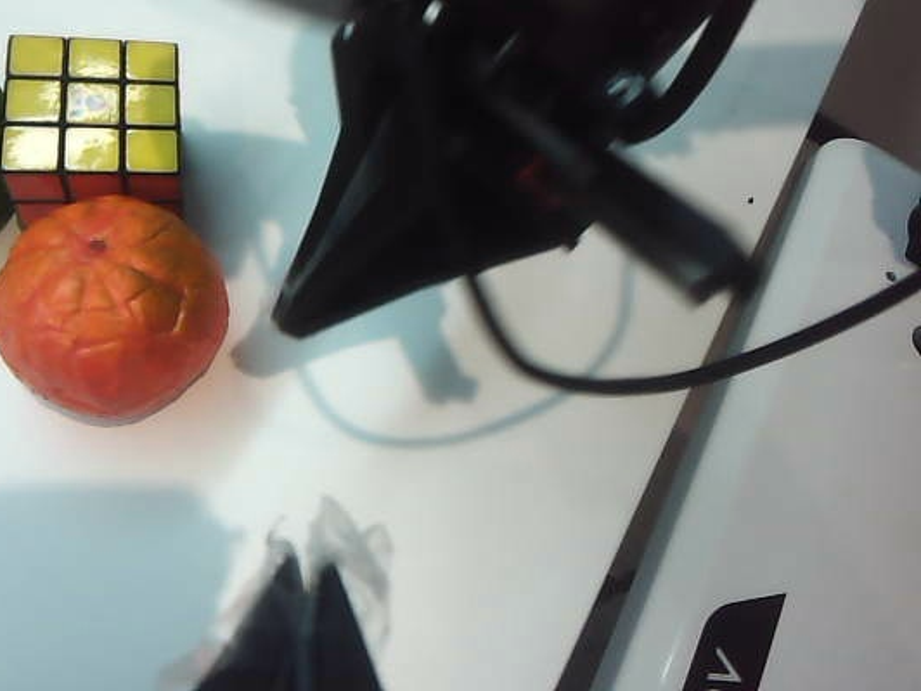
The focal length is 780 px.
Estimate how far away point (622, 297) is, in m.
0.35
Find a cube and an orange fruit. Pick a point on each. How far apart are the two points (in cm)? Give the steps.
Cube: at (92, 129), depth ≈ 26.7 cm
Orange fruit: at (108, 302), depth ≈ 23.3 cm
Difference in the image plane ≈ 6.0 cm
Depth difference = 26.7 − 23.3 = 3.4 cm
Distance = √(difference in the image plane² + depth difference²) = √(6.0² + 3.4²) = 6.9 cm
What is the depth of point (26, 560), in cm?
26.2
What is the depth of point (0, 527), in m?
0.27
